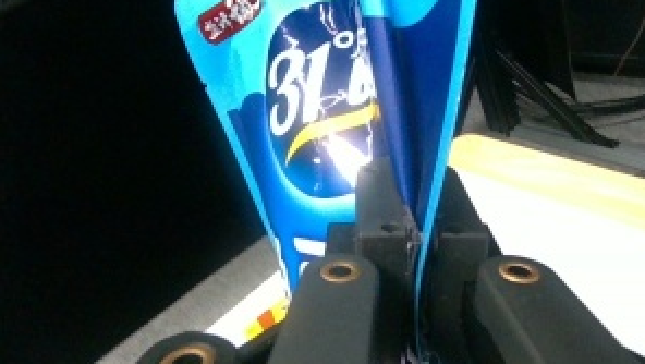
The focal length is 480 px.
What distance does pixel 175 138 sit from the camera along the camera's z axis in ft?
3.801

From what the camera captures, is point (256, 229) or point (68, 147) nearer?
point (68, 147)

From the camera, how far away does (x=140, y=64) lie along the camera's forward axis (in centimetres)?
103.9

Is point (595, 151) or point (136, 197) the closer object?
point (136, 197)

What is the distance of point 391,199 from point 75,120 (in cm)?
108.3

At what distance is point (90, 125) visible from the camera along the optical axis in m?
1.048

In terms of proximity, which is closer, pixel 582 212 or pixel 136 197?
pixel 582 212

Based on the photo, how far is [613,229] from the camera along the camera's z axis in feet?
1.240

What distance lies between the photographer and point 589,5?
1.292 meters

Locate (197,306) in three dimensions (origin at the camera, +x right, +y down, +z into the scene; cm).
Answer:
(-36.9, 36.9, 143.8)

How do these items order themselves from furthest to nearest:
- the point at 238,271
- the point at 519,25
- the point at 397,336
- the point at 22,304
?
the point at 238,271 → the point at 519,25 → the point at 22,304 → the point at 397,336

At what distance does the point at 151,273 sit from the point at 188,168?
0.312m

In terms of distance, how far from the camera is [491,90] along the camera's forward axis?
1.434 meters

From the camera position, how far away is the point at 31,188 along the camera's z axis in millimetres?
1048

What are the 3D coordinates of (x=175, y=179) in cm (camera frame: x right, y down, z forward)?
(-36.4, -0.6, 120.8)

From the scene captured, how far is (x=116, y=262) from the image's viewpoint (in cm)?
122.9

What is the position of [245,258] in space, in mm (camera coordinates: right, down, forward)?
(-241, 241, 1523)

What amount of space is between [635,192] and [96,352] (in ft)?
4.403

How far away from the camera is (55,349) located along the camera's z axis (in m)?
1.251

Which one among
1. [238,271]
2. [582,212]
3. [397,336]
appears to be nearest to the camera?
[397,336]

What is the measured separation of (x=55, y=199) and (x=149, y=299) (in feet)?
1.282

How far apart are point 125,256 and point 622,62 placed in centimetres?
151.0

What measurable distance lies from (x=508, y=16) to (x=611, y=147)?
0.488 m
